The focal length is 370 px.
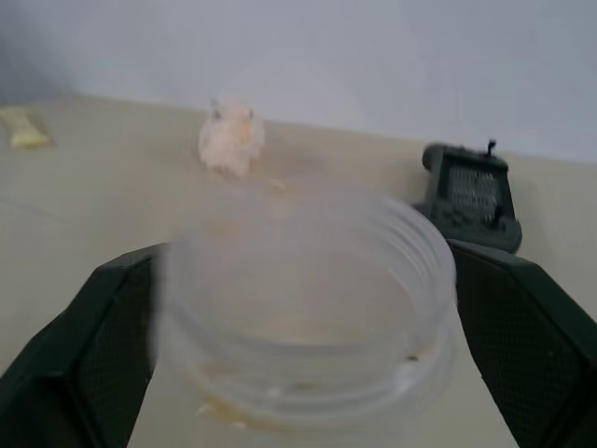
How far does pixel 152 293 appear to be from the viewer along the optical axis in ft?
0.256

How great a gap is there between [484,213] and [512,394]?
318 mm

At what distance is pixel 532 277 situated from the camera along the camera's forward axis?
0.227ft

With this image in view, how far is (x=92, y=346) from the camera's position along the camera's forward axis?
59 mm

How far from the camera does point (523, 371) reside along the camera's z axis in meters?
0.067

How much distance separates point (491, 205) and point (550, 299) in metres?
0.333

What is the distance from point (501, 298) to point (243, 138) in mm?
417

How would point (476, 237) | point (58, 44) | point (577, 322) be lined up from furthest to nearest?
point (58, 44), point (476, 237), point (577, 322)

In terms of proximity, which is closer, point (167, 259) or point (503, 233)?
point (167, 259)

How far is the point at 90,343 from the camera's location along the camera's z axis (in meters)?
0.059

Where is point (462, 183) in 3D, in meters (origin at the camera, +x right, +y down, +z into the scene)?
(0.182, -0.043, 0.395)

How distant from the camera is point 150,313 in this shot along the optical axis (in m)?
0.077

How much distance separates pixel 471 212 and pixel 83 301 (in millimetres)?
352

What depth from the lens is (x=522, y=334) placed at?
67 mm

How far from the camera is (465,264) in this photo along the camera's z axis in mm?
85

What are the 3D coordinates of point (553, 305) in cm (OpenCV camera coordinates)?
(4.5, 1.4, 6.3)

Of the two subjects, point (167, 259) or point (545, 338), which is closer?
point (545, 338)
